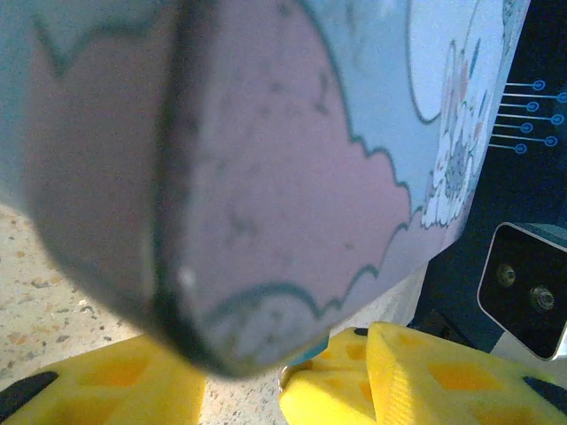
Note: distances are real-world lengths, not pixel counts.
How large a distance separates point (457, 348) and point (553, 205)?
0.650 m

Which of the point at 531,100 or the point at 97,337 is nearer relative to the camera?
the point at 97,337

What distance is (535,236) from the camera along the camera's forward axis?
131 millimetres

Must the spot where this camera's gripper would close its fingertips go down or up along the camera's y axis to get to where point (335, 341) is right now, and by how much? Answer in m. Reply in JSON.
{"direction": "down", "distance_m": 0.018}

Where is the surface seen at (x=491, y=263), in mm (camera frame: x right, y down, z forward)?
(92, 23, 151)

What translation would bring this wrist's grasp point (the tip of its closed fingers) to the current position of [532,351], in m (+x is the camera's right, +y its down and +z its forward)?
(0.095, 0.020, 0.039)

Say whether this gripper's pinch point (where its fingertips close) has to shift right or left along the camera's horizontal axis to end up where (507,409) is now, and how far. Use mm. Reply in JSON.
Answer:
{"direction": "right", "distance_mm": 36}

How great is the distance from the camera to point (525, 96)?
60.0 centimetres

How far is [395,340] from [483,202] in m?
0.649

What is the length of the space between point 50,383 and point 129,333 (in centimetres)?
4.9

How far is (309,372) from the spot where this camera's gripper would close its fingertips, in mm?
35

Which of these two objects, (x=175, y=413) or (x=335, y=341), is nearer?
(x=175, y=413)

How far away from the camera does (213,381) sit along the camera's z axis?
152mm

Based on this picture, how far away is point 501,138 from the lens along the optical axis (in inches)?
24.26

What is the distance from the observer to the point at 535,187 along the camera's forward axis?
585 mm

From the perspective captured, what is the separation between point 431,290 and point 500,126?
329 mm

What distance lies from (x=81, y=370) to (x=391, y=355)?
6.1 cm

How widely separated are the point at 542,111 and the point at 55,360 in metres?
0.739

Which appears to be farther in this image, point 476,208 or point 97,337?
point 476,208

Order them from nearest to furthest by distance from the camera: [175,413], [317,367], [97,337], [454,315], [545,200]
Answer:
[175,413] < [97,337] < [317,367] < [545,200] < [454,315]

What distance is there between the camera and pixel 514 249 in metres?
0.139

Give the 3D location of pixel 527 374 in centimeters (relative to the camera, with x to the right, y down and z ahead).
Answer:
(4.5, 3.0, 6.3)

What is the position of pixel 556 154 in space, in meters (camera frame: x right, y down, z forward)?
(0.458, -0.097, 0.572)

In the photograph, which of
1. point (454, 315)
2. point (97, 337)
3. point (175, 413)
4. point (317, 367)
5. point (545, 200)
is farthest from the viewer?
point (454, 315)

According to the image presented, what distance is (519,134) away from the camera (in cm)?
60.2

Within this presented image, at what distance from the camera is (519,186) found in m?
0.597

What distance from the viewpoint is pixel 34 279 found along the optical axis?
0.081 meters
